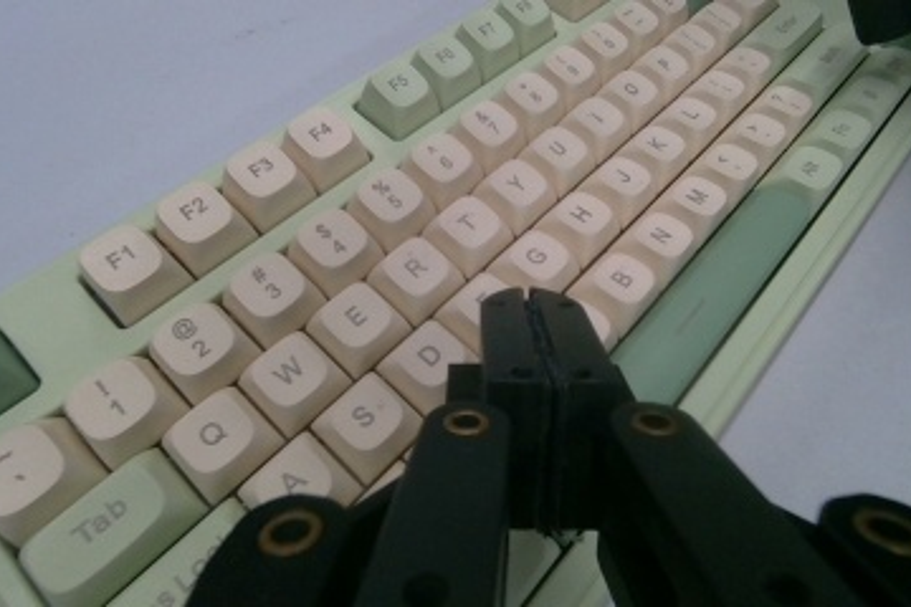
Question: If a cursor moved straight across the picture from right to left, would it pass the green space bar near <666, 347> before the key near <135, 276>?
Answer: yes

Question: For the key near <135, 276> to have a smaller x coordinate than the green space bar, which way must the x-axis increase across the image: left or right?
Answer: right

